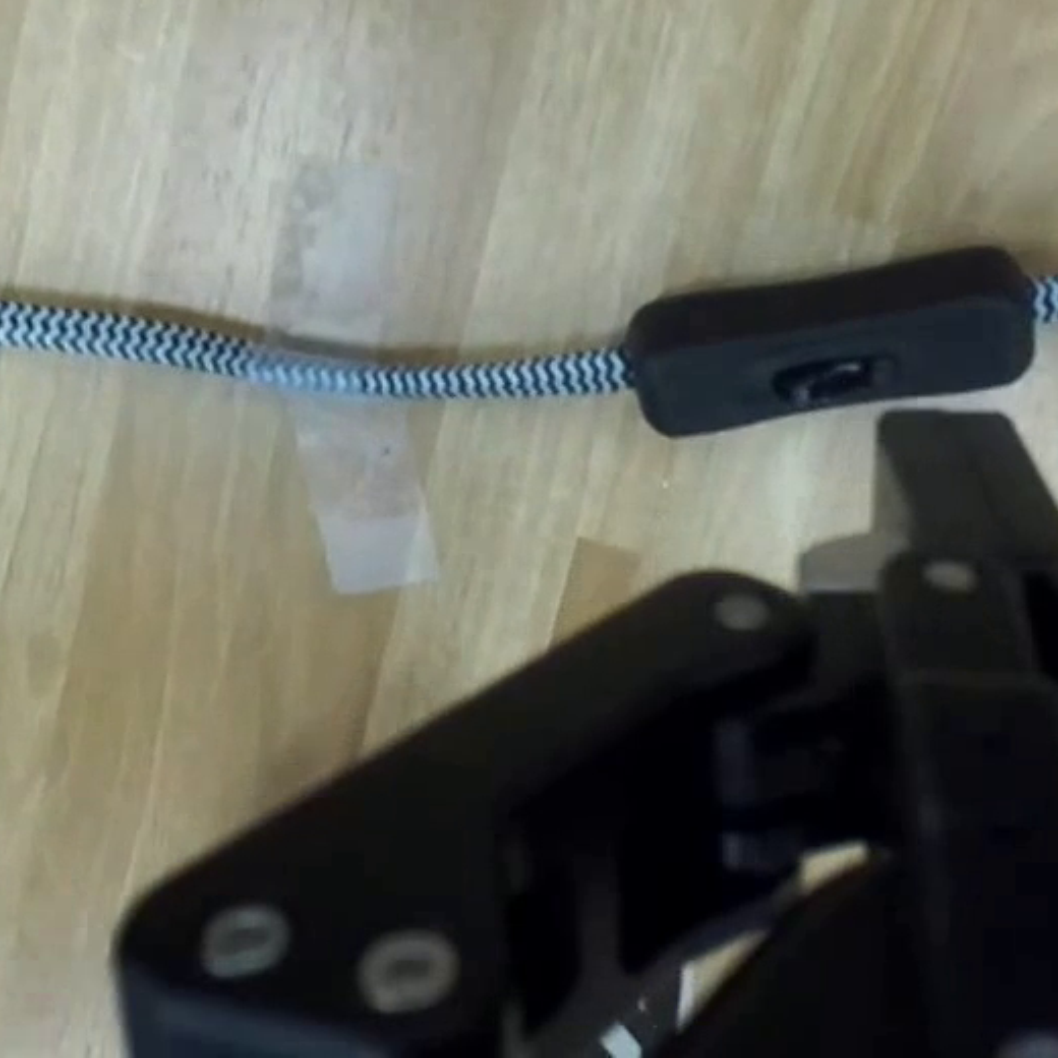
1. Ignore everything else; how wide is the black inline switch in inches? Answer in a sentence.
The physical width of the black inline switch comes out to 0.7 in.
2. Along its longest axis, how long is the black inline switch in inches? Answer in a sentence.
The actual length of the black inline switch is close to 2.2 in.
